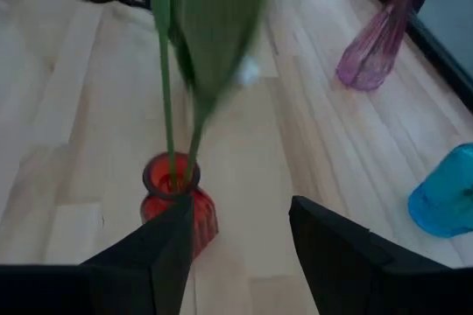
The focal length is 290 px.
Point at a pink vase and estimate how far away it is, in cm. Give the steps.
Position in the image: (366, 64)
Edge pixels: (359, 33), (397, 52)
Size in the image = √((397 - 359)² + (52 - 33)²) = 42 px
Physical size ≈ 5.3 cm
Distance = focal length · physical size / size in the image = 290 · 5.3 / 42 = 36.6 cm
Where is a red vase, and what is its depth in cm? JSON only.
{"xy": [164, 195], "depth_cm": 18.7}
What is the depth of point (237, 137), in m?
0.342
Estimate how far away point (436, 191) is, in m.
0.260
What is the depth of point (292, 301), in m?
0.244
